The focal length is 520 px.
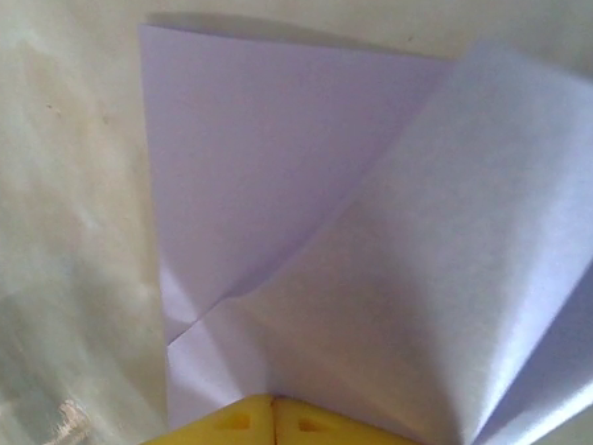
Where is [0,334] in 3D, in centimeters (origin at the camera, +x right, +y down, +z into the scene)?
(-10.4, 3.9, 17.7)

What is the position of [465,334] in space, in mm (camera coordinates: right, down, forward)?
(20, 14, 64)

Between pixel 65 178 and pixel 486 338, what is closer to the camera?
pixel 486 338

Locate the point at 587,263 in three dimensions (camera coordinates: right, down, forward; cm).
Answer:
(2.9, 0.4, 5.3)

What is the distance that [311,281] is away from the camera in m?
0.075

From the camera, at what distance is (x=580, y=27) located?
0.153 ft

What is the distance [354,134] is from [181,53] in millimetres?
31

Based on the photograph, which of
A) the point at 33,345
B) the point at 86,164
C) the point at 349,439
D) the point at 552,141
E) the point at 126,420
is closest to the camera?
the point at 552,141

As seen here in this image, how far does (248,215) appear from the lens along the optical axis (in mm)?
79

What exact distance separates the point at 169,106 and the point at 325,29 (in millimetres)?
32

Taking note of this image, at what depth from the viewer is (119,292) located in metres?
0.113

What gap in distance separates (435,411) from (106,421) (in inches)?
4.26

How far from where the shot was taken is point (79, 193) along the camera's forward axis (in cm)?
11.0

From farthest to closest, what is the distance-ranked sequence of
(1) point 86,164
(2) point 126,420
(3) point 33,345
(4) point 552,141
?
(3) point 33,345
(2) point 126,420
(1) point 86,164
(4) point 552,141

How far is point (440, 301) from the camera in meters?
0.064

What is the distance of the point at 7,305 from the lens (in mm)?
162

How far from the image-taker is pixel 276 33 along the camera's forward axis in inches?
2.60

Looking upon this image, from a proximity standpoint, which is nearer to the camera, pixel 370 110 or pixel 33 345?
pixel 370 110

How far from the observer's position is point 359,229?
0.220 ft

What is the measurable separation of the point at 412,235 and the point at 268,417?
3.8 cm

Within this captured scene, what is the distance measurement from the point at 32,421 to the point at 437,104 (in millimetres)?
195

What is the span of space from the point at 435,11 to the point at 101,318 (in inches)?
4.08

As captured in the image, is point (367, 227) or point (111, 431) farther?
point (111, 431)
